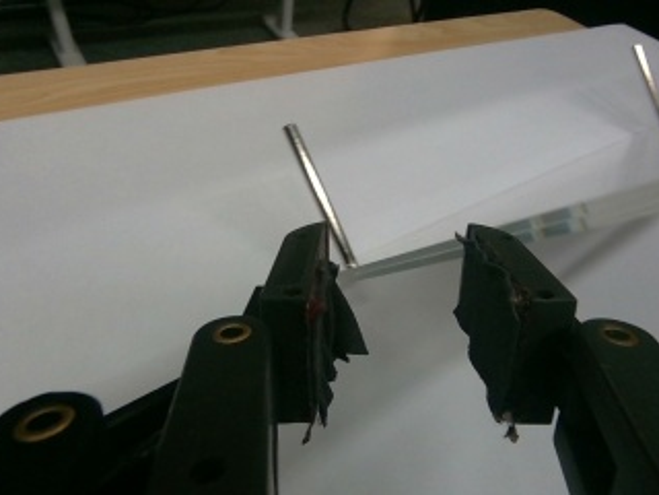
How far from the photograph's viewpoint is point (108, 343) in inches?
6.67

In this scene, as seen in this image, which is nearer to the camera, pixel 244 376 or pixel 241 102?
pixel 244 376

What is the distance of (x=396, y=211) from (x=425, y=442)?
0.400ft

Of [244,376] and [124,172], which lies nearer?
[244,376]

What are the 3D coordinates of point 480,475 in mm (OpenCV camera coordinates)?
(53, 80, 152)

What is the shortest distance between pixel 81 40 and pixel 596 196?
1.782 m

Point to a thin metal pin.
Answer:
(320, 192)

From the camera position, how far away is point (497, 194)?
26.3 cm

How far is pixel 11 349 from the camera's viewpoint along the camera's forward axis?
163mm

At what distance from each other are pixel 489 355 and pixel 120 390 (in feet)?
0.426

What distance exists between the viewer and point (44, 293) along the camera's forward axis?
0.180 meters

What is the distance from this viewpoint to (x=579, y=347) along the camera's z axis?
6.7 centimetres

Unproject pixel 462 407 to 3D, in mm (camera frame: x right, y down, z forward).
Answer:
(51, 61, 169)

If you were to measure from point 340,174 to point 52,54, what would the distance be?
161.5 cm

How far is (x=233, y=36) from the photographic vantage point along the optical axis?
1.773 meters

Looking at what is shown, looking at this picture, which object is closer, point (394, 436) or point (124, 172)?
point (394, 436)

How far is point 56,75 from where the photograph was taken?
0.314 m

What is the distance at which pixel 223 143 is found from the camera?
26.0 cm
